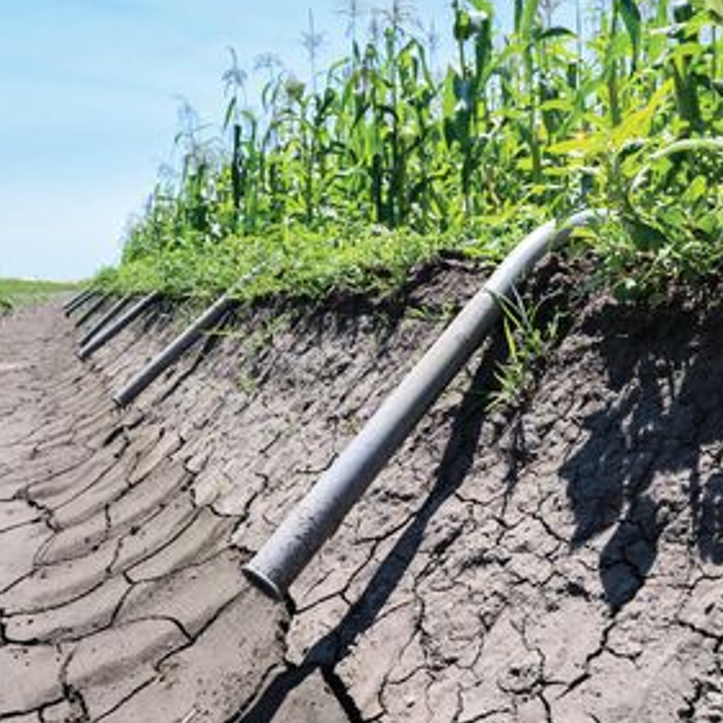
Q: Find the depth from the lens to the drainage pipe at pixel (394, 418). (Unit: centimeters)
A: 184.6
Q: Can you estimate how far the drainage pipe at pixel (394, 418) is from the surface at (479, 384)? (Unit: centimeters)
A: 24.5
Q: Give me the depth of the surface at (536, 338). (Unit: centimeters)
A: 191.8
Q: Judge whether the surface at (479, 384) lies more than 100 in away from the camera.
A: no
